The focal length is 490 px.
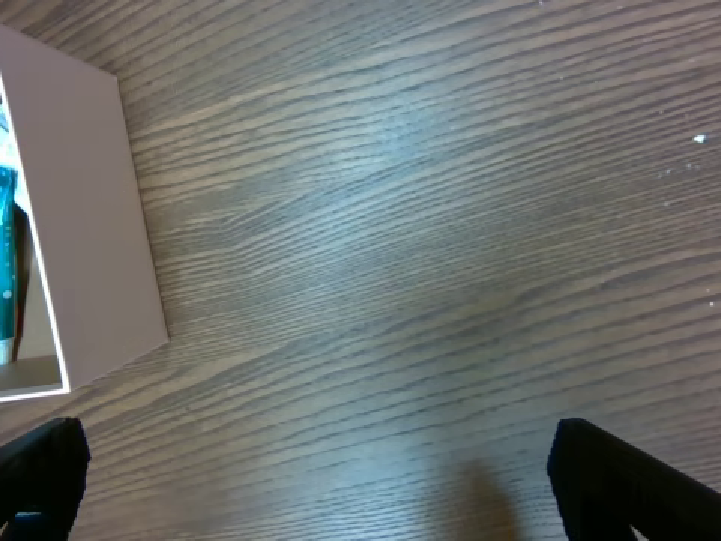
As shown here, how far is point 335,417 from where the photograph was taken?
0.320 metres

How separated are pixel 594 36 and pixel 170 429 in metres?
0.362

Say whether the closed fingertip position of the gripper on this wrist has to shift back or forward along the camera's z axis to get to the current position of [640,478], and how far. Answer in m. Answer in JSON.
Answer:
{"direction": "back", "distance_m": 0.021}

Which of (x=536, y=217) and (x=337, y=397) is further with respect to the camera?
(x=337, y=397)

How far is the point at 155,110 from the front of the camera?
311mm

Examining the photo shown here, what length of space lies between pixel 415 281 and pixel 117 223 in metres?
0.187

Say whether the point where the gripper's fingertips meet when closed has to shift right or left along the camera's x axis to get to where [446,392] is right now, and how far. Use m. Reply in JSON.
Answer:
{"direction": "right", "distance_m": 0.063}

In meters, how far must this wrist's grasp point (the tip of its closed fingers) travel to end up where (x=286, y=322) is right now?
0.226

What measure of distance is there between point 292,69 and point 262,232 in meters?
0.103

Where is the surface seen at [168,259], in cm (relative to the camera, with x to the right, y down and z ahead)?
(-13.1, -0.8, 32.1)

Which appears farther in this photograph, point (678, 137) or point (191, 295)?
point (191, 295)

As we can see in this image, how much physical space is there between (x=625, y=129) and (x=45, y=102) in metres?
0.315

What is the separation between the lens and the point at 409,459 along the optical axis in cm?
31.8

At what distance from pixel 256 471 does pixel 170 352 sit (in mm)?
101

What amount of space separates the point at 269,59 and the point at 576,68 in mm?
178

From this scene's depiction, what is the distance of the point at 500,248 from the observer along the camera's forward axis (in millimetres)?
298

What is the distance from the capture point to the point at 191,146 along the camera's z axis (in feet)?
1.021

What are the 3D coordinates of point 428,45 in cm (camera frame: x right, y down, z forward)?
(3.9, -13.2, 29.0)

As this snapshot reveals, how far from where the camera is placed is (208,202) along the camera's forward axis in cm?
31.4

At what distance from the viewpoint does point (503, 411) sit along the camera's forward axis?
0.308 m

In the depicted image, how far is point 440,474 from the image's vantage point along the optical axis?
1.040ft

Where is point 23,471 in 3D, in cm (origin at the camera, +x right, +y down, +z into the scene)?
(-5.3, 3.2, 7.1)

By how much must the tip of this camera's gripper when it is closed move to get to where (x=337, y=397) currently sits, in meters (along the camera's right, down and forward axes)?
(-0.006, 0.048, 0.225)

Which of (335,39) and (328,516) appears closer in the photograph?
(335,39)

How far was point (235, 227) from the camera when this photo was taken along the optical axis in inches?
12.36
